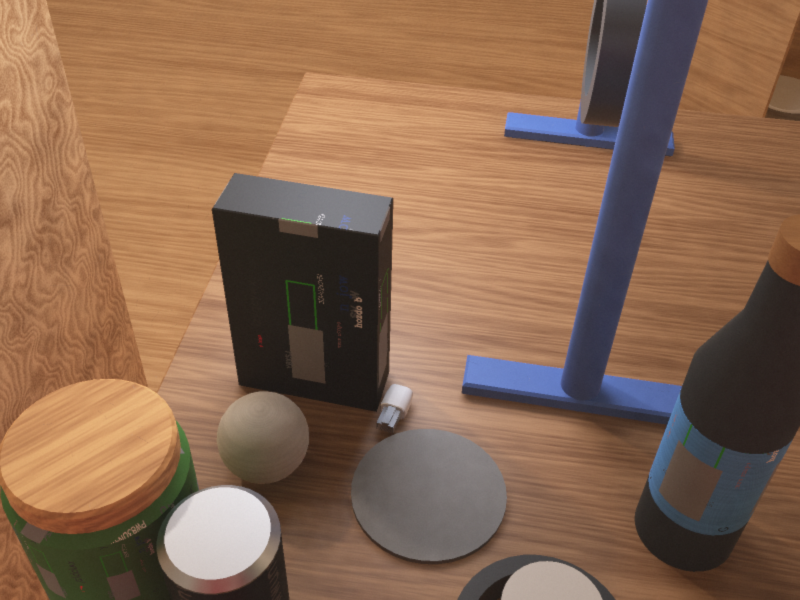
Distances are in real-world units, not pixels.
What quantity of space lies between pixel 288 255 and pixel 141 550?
0.632 feet

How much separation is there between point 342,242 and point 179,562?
0.670 ft

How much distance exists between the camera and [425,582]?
1.663 feet

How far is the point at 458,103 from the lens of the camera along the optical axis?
2.925 feet

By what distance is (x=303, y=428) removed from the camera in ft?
1.757

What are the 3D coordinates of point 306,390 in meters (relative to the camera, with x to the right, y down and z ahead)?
(-0.064, 0.062, 0.598)

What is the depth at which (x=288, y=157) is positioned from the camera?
0.815 metres

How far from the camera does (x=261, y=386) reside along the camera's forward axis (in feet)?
1.988

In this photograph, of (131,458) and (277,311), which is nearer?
(131,458)

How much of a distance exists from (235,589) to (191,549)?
0.026 meters

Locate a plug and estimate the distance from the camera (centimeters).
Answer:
(394, 407), 58.5 centimeters

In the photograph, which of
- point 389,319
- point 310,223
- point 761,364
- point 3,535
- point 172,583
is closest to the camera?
point 172,583

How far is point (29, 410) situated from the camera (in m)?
0.403

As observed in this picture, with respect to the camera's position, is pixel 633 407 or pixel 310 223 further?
pixel 633 407

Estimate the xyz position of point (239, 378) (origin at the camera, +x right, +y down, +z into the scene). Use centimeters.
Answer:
(-11.1, 5.4, 60.5)

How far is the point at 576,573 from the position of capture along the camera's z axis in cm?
26.0

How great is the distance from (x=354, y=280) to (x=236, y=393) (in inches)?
5.73

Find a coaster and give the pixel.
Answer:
(428, 496)

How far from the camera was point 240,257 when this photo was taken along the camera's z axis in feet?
1.725
